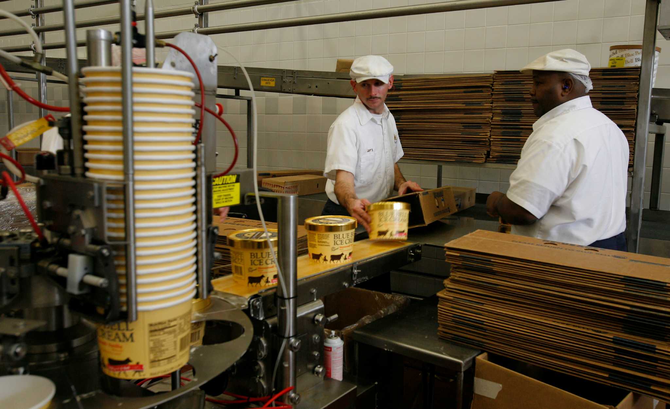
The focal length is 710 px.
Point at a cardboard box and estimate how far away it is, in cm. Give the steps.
Location: (428, 205)
Edge pixels: (384, 201), (455, 201)
Apparent size = 455 - 384 = 71 px
Physical size ≈ 31.7 cm
Distance from the camera = focal length × physical size / apparent size = 710 × 31.7 / 71 = 317.0 cm
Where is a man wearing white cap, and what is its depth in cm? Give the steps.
Location: (567, 162)
Edge pixels: (563, 49), (571, 242)
Apparent size = √((571 - 563)² + (242 - 49)²) = 193 px
Physical size ≈ 77.6 cm
Distance from the camera = focal length × physical size / apparent size = 710 × 77.6 / 193 = 285.5 cm
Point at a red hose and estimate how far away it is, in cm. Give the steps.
Location: (202, 88)
Edge pixels: (176, 45), (199, 140)
Apparent size = √((199 - 176)² + (140 - 45)²) = 98 px
Physical size ≈ 22.0 cm
Distance from the camera = focal length × physical size / apparent size = 710 × 22.0 / 98 = 159.4 cm
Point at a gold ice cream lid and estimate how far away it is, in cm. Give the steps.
Location: (330, 223)
Edge pixels: (305, 224), (358, 223)
Apparent size = √((358 - 305)² + (224 - 223)²) = 53 px
Physical size ≈ 17.1 cm
Distance from the camera = focal length × physical size / apparent size = 710 × 17.1 / 53 = 229.1 cm
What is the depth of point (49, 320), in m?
1.609
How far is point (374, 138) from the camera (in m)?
3.732
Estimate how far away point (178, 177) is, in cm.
148.1
